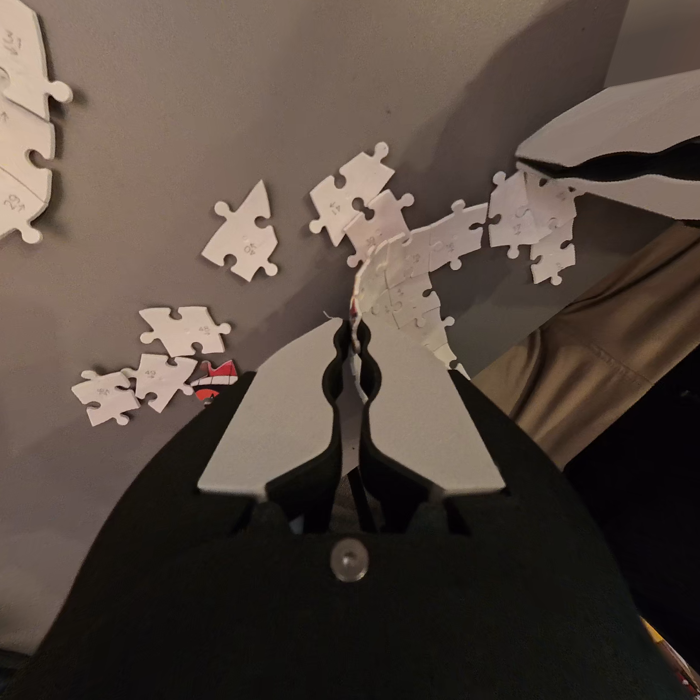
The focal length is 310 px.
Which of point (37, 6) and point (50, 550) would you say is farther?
point (50, 550)

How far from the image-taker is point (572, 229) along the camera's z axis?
176 mm

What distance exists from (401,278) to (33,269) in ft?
0.525

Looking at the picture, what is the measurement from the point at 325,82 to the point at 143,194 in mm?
81

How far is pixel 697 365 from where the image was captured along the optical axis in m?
0.253

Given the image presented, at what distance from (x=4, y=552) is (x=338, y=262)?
308 mm

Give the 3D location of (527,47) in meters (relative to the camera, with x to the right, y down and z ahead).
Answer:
(0.071, -0.122, 0.122)

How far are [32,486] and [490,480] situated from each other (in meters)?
0.259

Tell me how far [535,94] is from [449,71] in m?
0.043

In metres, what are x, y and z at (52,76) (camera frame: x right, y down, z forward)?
(-0.095, -0.087, 0.098)

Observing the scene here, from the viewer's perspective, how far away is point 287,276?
6.00 inches

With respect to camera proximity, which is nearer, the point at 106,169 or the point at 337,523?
the point at 106,169

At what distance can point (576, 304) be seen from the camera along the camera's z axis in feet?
1.006

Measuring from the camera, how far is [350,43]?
0.109 metres

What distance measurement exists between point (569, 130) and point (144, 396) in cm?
22.7

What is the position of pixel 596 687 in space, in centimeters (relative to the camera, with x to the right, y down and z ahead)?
(3.0, 4.1, 3.8)

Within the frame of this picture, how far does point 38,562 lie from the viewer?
239mm

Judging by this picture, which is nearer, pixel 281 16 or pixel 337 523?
pixel 281 16

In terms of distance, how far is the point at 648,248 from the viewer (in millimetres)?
253

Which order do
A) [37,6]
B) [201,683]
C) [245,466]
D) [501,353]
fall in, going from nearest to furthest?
[201,683], [245,466], [37,6], [501,353]

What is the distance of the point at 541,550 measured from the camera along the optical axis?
0.178 ft

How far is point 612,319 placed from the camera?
0.280m

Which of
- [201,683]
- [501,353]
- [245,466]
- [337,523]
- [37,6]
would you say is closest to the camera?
[201,683]
